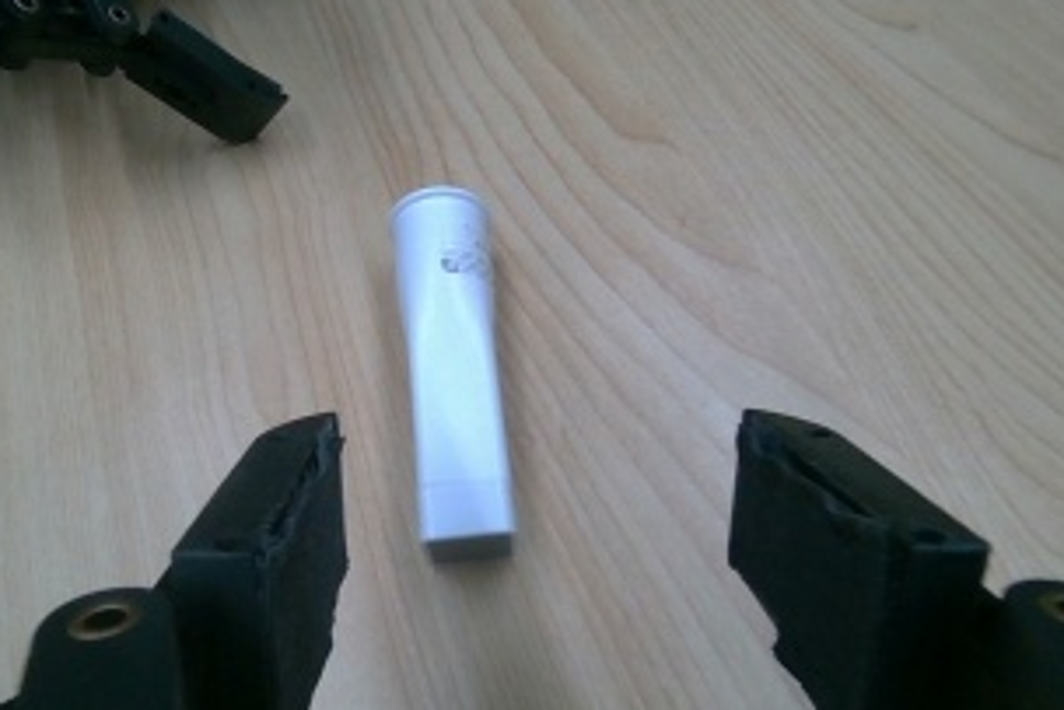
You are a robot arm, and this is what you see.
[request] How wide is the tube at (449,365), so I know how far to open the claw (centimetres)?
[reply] 2 cm.
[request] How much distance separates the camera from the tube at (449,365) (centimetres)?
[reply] 17 cm.
